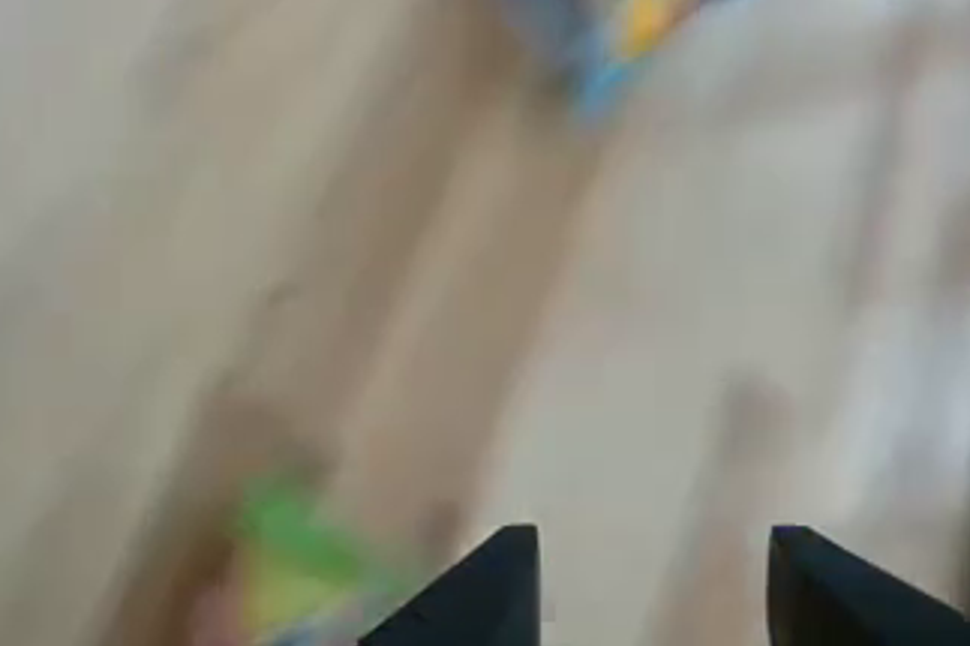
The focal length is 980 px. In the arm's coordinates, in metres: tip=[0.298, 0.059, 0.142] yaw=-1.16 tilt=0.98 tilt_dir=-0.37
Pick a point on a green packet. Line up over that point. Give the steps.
Green packet: at (292, 641)
Spot straight below the gripper: (133, 628)
Gap right in the image ≈ 0.027 m
Gap up in the image ≈ -0.002 m
Image right, in the arm's axes = (cos(yaw), sin(yaw)) = (cos(-1.16), sin(-1.16)) = (0.399, -0.917)
Image up, in the arm's axes = (-sin(yaw), cos(yaw)) = (0.917, 0.399)
Move = gap right × image right + gap up × image up = 0.027 × (0.399, -0.917) + (-0.002) × (0.917, 0.399) = (0.009, -0.026) m
New position = tip + move = (0.298, 0.059) + (0.009, -0.026) = (0.307, 0.033) m
Length of the move = √(0.009² + (-0.026)²) = 0.028 m
Lined up to begin with (within 0.02 m)? 0.028 ≥ 0.02, so no
